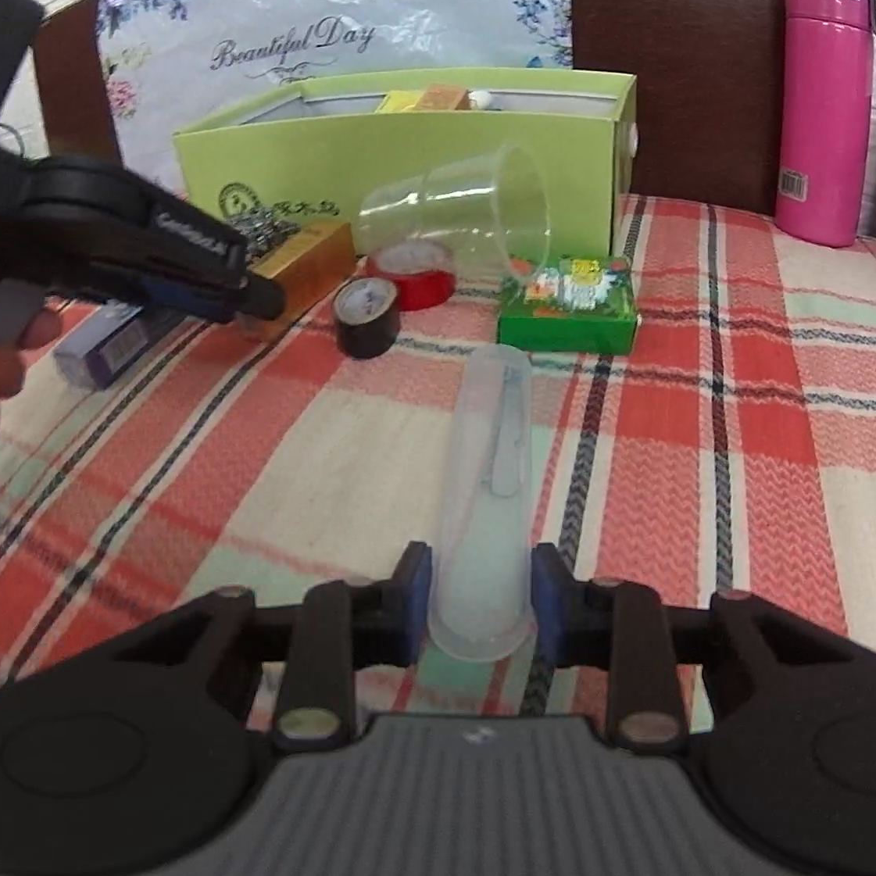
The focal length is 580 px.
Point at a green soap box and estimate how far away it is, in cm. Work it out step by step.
Position in the image: (535, 316)
Edges: (500, 301), (635, 307)
Size in the image = √((635 - 500)² + (307 - 301)²) = 135 px
Physical size ≈ 6.0 cm
Depth = focal length · physical size / size in the image = 580 · 6.0 / 135 = 25.8 cm
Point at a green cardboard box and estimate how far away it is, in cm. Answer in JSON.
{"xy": [301, 151], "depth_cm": 29.2}
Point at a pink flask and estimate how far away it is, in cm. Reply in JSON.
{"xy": [830, 6], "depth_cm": 24.3}
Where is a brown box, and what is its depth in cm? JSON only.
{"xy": [318, 256], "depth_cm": 28.6}
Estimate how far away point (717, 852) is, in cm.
3.7
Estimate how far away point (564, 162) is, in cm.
25.9
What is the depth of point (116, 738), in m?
0.046
